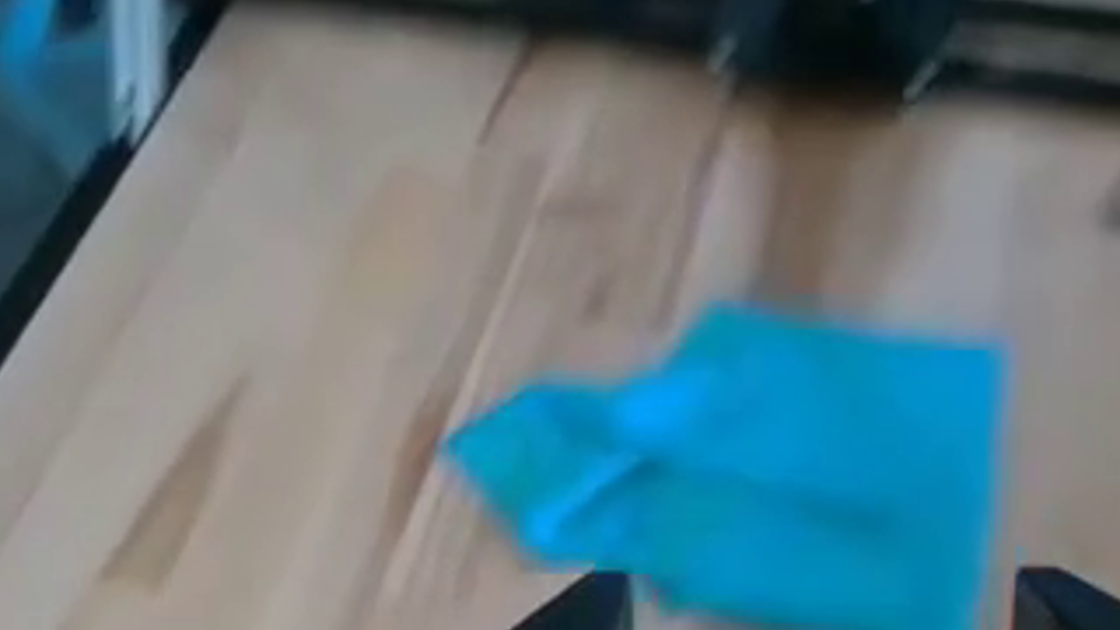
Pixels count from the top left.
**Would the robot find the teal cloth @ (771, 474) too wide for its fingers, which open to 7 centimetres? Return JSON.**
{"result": true}

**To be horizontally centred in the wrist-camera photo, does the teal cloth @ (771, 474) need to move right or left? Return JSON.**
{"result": "left"}

